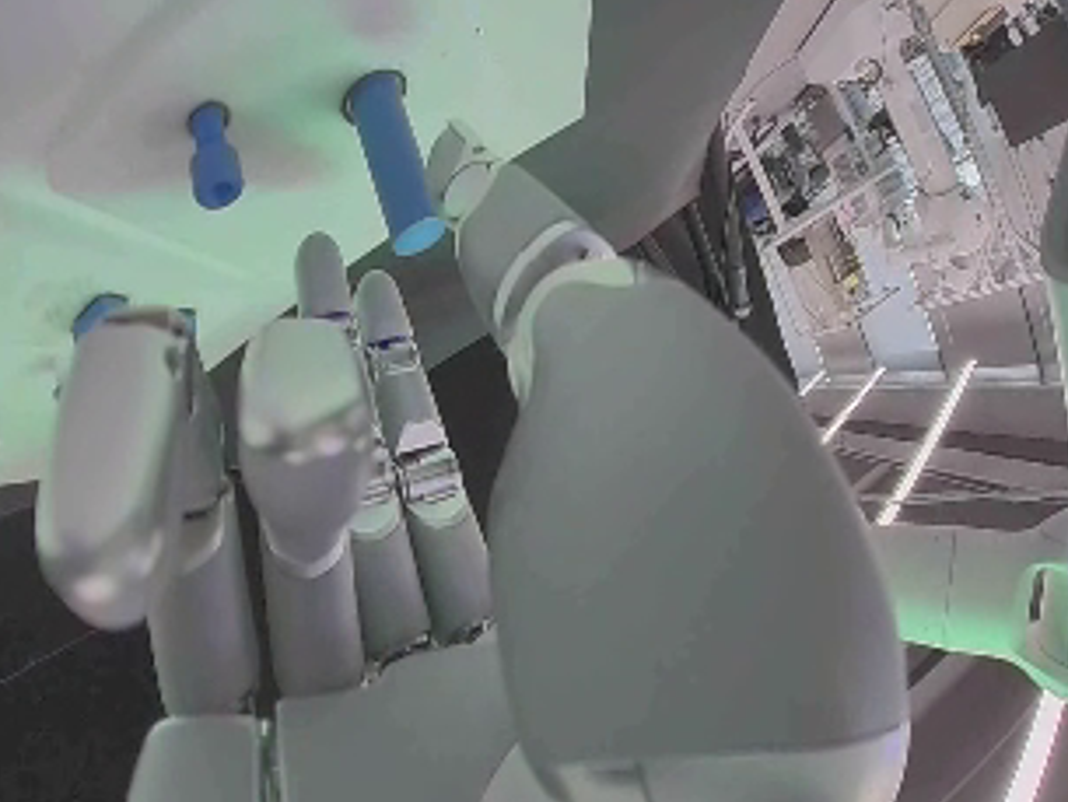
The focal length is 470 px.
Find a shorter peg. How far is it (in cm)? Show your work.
Pixel: (215, 152)
Endpoints: (204, 104), (221, 208)
Apparent size = √((221 − 204)² + (208 − 104)²) = 105 px
Actual size ≈ 2.4 cm
Depth = focal length × actual size / apparent size = 470 × 2.4 / 105 = 10.7 cm
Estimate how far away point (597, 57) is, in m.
0.196
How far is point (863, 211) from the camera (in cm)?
282.4
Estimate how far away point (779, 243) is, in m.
2.877
